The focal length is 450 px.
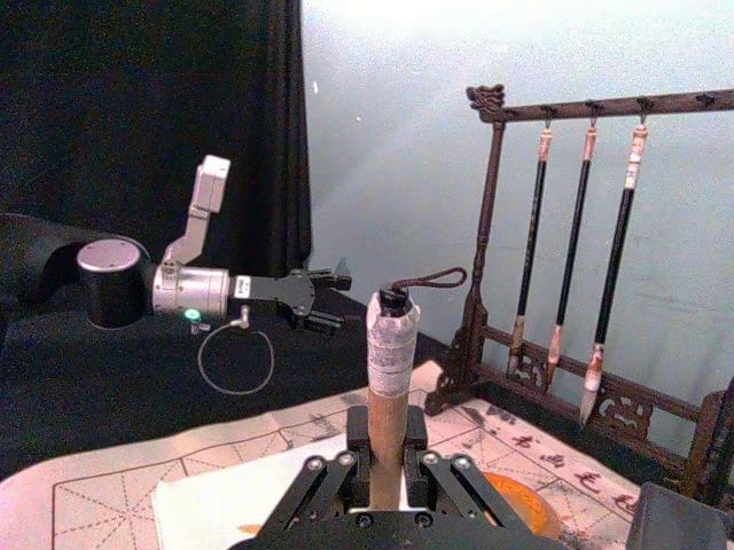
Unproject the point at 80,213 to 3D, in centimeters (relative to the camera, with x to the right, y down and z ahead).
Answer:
(-55.4, -12.1, 87.5)

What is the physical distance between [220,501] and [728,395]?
0.405 metres

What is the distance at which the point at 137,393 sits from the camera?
0.541 m

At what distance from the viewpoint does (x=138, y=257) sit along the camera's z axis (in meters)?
0.475

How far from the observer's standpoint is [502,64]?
612 mm

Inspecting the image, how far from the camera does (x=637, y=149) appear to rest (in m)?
0.359

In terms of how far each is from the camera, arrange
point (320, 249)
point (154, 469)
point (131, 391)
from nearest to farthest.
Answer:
point (154, 469)
point (131, 391)
point (320, 249)

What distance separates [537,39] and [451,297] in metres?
0.382

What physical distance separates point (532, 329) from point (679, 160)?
0.867 ft

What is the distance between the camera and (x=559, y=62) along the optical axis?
54.5 cm

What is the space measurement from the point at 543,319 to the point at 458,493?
0.520 m

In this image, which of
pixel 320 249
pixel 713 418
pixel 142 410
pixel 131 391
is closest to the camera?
pixel 713 418

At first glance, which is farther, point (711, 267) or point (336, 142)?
point (336, 142)

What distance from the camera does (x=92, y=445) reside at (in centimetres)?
43.7

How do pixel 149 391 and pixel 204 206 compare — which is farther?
pixel 149 391

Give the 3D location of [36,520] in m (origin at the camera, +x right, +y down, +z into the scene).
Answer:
(-0.252, 0.188, 0.344)

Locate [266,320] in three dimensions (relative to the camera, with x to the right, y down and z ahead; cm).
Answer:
(-17.8, 8.2, 82.5)

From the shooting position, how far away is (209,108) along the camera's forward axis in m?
0.985

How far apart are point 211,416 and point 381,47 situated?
0.690 m

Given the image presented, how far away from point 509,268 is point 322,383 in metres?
0.302

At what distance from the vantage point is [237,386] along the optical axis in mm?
571

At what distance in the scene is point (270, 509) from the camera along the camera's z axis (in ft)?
1.215

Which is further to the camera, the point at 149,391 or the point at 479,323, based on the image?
the point at 149,391
